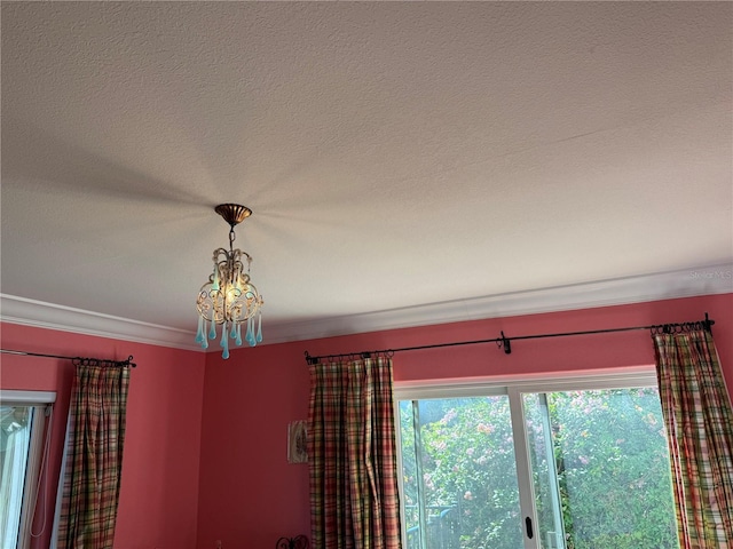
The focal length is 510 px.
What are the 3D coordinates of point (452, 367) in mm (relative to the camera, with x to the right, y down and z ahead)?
(581, 627, 3453)

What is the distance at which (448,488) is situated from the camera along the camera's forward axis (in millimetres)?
3398

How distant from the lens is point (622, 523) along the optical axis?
9.56 ft

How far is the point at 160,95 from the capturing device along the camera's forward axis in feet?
3.98

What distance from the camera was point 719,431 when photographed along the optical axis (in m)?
2.61

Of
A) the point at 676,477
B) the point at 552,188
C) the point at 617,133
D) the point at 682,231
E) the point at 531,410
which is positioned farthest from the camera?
the point at 531,410

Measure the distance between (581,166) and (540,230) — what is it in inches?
22.5

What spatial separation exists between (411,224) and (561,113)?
828 millimetres

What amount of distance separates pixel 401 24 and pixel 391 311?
2.70 m

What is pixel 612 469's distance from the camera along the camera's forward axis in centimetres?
299

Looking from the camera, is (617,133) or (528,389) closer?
(617,133)

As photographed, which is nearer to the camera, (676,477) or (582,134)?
(582,134)

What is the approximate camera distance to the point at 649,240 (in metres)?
2.31

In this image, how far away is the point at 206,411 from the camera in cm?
439

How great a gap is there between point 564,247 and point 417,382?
157 cm

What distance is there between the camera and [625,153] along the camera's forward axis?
1.54 m

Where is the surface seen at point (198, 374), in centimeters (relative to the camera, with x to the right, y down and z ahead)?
(-145, 87, 445)

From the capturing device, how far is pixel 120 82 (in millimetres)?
1167

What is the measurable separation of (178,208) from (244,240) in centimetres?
40

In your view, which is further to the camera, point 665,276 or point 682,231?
point 665,276

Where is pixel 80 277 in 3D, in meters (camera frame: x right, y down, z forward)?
(-1.47, 0.01, 2.64)

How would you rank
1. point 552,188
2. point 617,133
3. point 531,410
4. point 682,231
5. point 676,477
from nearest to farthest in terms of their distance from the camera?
point 617,133 < point 552,188 < point 682,231 < point 676,477 < point 531,410

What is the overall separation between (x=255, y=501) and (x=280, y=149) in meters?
3.34
